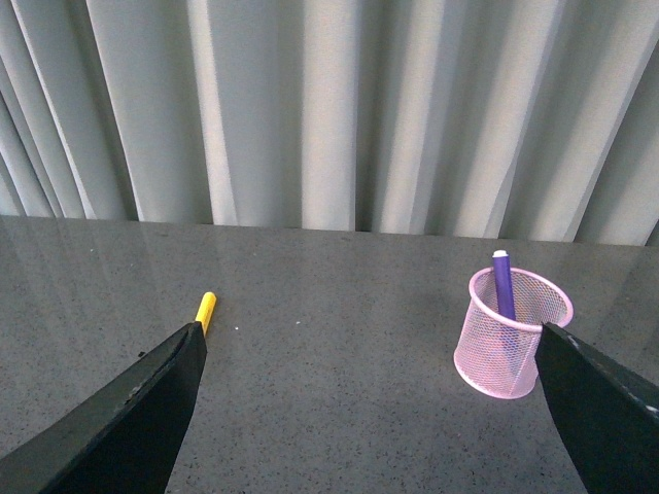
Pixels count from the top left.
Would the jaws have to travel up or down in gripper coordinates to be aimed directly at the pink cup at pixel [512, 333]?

Down

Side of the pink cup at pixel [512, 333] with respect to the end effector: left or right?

Right

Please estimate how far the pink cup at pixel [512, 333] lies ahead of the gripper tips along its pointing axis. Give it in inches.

7.5 inches

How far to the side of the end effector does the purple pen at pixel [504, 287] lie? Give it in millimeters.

Right 161 millimeters

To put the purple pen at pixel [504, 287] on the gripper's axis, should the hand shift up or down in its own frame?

Down

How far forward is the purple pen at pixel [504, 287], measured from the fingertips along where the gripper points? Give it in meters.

0.250 meters

